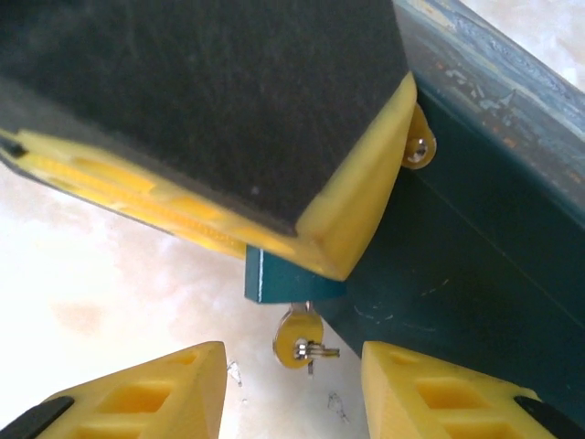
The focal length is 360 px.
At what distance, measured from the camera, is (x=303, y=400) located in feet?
0.564

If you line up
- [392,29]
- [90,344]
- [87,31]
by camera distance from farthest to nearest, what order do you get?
[90,344]
[392,29]
[87,31]

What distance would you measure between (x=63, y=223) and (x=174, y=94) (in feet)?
0.580

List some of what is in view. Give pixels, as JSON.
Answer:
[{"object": "padlock", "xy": [291, 340]}, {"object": "box", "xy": [475, 265]}]

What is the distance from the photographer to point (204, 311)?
0.177m

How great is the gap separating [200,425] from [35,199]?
0.539 feet

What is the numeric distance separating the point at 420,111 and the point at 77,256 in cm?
17.1

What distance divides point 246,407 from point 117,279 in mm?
87

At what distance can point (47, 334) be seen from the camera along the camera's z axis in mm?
164

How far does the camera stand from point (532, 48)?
0.255 metres

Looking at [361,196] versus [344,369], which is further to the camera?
[344,369]

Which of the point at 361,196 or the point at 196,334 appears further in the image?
the point at 196,334

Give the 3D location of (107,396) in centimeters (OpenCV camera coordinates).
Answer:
(-3.4, 3.2, 6.5)

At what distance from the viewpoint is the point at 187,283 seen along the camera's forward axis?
0.179 metres

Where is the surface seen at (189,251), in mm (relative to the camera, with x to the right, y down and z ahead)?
(-52, 15, 183)

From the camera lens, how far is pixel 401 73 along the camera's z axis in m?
0.061

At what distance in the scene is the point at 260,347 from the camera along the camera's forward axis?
176mm

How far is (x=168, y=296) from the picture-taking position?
0.176 m
